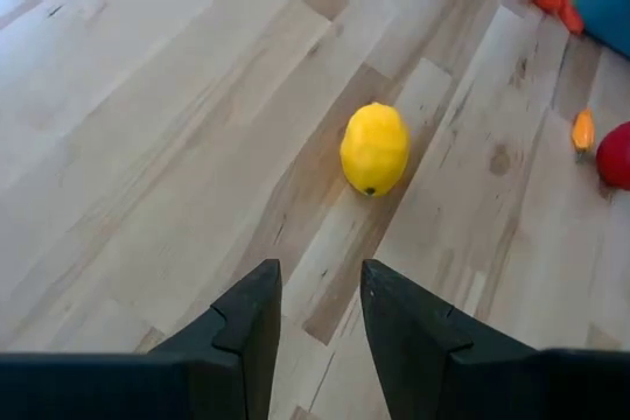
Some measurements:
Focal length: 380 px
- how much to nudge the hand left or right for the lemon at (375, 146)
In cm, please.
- The sideways correction needed to align the end effector with the lemon at (375, 146) is 4.6 cm right.
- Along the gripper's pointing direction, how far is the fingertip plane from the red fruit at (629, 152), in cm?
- Only counting the approach direction, the red fruit at (629, 152) is forward of the fingertip plane by 22.8 cm.
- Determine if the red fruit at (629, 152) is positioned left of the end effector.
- No
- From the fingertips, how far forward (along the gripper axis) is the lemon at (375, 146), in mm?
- Ignoring sideways offset, the lemon at (375, 146) is ahead of the fingertips along the approach axis by 156 mm.
